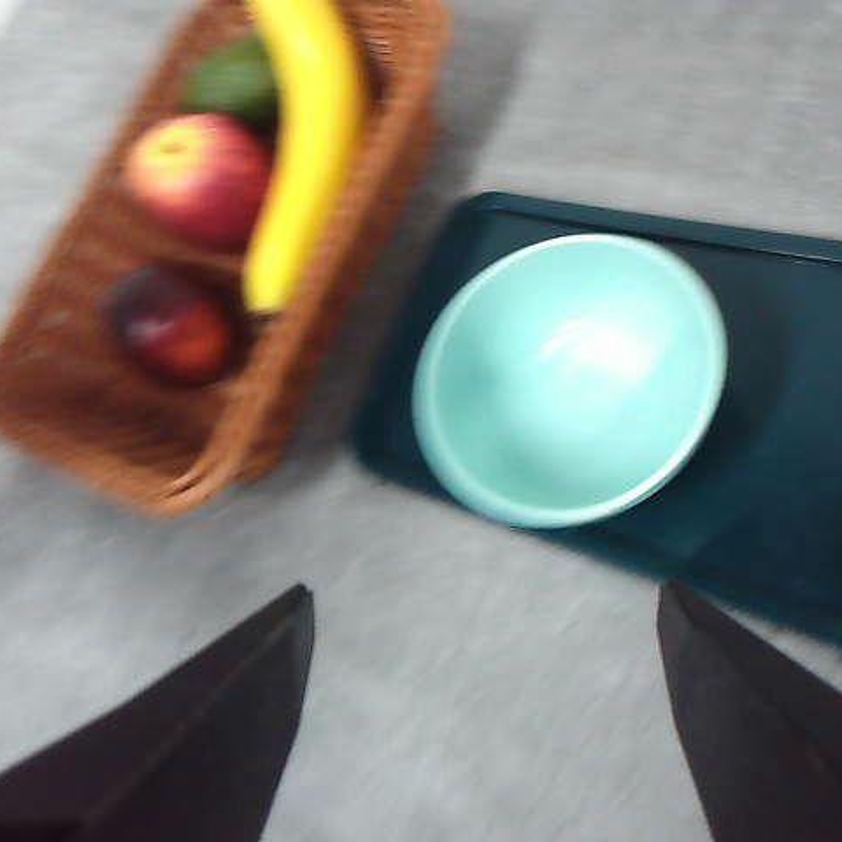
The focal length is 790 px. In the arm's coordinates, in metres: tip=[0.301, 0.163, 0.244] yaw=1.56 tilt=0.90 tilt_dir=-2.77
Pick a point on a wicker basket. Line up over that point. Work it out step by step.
Wicker basket: at (60, 393)
Going straight down, the gripper lands at: (716, 722)
Error right in the picture ≈ -0.337 m
Error up in the picture ≈ 0.179 m
Picture right, in the arm's axes = (cos(yaw), sin(yaw)) = (cos(1.56), sin(1.56)) = (0.011, 1.000)
Picture up, in the arm's axes = (-sin(yaw), cos(yaw)) = (-1.000, 0.011)
Move = error right · picture right + error up · picture up = -0.337 · (0.011, 1.000) + 0.179 · (-1.000, 0.011) = (-0.183, -0.335) m
Goal = tip + move = (0.301, 0.163) + (-0.183, -0.335) = (0.118, -0.172) m
Distance to move = √((-0.183)² + (-0.335)²) = 0.382 m
Lined up already (within 0.02 m)? 0.382 ≥ 0.02, so no
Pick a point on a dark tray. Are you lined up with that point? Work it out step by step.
Dark tray: at (821, 500)
Going straight down, the gripper lands at: (716, 722)
Error right in the picture ≈ 0.050 m
Error up in the picture ≈ 0.080 m
Picture right, in the arm's axes = (cos(yaw), sin(yaw)) = (cos(1.56), sin(1.56)) = (0.011, 1.000)
Picture up, in the arm's axes = (-sin(yaw), cos(yaw)) = (-1.000, 0.011)
Move = error right · picture right + error up · picture up = 0.050 · (0.011, 1.000) + 0.080 · (-1.000, 0.011) = (-0.079, 0.051) m
Goal = tip + move = (0.301, 0.163) + (-0.079, 0.051) = (0.222, 0.214) m
Distance to move = √((-0.079)² + 0.051²) = 0.094 m
Lined up (within 0.02 m)? 0.094 ≥ 0.02, so no
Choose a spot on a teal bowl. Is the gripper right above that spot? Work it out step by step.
Teal bowl: at (570, 372)
Going straight down, the gripper lands at: (716, 722)
Error right in the picture ≈ -0.046 m
Error up in the picture ≈ 0.152 m
Picture right, in the arm's axes = (cos(yaw), sin(yaw)) = (cos(1.56), sin(1.56)) = (0.011, 1.000)
Picture up, in the arm's axes = (-sin(yaw), cos(yaw)) = (-1.000, 0.011)
Move = error right · picture right + error up · picture up = -0.046 · (0.011, 1.000) + 0.152 · (-1.000, 0.011) = (-0.153, -0.044) m
Goal = tip + move = (0.301, 0.163) + (-0.153, -0.044) = (0.148, 0.119) m
Distance to move = √((-0.153)² + (-0.044)²) = 0.159 m
Lined up (within 0.02 m)? 0.159 ≥ 0.02, so no
